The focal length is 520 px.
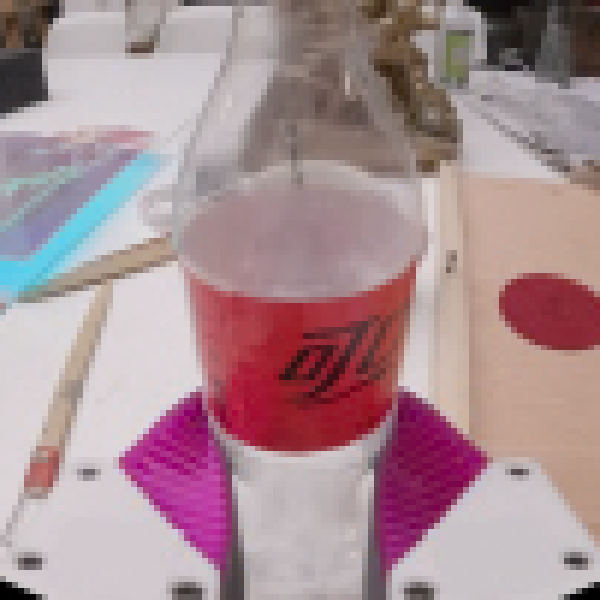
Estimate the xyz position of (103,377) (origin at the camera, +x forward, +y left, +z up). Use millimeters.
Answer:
(309, 122, -53)

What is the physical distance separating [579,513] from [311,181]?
23.5 cm

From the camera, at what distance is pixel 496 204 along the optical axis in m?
0.488

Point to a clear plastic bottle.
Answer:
[305, 270]

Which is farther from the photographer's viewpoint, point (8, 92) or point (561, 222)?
point (8, 92)

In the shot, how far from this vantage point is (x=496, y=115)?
0.708 metres

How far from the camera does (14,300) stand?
36.5cm

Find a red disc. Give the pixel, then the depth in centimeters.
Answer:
[555,305], 35.3 centimeters

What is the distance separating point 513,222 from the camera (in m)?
0.457

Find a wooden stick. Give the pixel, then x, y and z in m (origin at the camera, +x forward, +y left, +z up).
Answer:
(68, 400), at (0.284, 0.136, -0.066)

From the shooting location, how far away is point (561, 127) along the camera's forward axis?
2.190 feet

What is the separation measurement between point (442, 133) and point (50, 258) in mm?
429

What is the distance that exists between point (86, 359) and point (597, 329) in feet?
1.140

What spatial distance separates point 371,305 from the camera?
90 millimetres

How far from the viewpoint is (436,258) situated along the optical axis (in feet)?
1.355

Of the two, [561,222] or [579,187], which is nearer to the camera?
[561,222]

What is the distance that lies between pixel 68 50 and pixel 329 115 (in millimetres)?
2022

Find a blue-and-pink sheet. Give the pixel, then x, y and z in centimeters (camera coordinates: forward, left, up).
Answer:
[8, 216], at (40.0, 25.5, 6.1)

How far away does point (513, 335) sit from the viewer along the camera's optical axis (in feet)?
1.093

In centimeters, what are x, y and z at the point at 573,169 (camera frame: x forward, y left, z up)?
(52.9, -31.8, 13.8)

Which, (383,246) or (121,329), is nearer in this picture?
(383,246)
